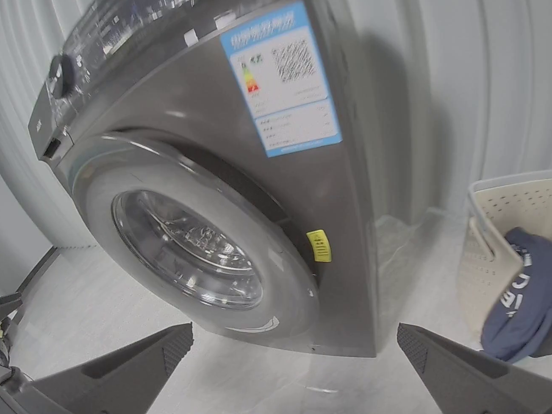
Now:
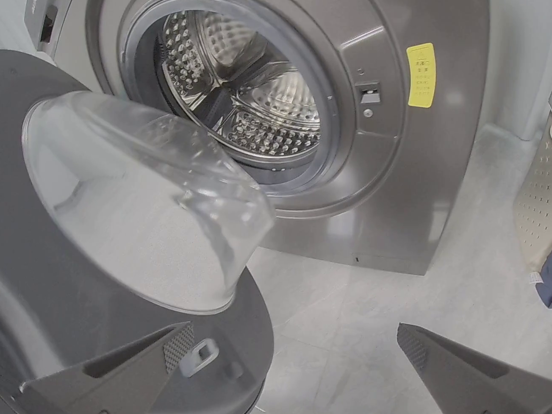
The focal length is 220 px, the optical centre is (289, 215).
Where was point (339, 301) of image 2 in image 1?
[302, 385]
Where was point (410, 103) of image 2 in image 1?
[316, 259]
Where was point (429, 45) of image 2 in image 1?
[321, 231]
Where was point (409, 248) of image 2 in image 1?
[351, 339]
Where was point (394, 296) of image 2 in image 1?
[351, 378]
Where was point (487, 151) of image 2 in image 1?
[430, 233]
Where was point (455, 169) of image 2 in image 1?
[362, 292]
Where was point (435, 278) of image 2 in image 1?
[387, 357]
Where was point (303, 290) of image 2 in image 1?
[269, 377]
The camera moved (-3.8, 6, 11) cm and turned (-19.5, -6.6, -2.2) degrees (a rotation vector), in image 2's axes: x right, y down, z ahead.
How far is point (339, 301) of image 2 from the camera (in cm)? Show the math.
Match in image 1: (302, 385)
Lens distortion: too large to triangulate
Depth ≈ 53.3 cm
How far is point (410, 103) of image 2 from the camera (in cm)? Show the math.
Match in image 1: (316, 259)
Lens distortion: too large to triangulate
Depth ≈ 16.2 cm
